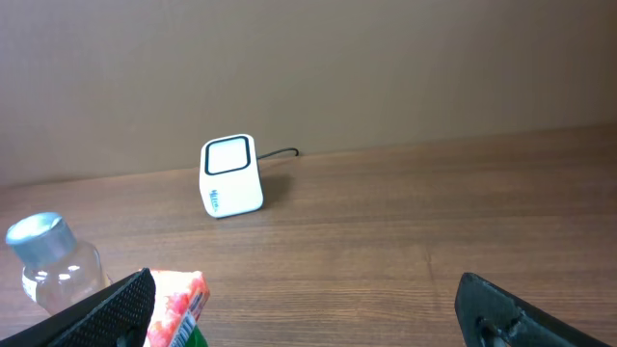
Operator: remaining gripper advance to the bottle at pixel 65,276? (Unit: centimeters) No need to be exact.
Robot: 9
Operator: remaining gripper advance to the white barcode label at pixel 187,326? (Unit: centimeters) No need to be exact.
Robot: 6
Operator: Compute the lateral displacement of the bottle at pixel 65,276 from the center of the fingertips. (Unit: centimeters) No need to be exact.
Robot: 16 to the left
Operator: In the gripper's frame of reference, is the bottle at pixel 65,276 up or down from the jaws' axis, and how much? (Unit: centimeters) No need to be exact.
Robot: 8 down
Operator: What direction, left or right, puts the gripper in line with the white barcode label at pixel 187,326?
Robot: left
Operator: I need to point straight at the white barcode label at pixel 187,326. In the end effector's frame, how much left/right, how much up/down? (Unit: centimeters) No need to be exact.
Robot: 7 to the left and 10 down
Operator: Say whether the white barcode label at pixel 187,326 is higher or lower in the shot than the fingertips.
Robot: lower
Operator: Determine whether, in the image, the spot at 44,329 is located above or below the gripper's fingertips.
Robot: below
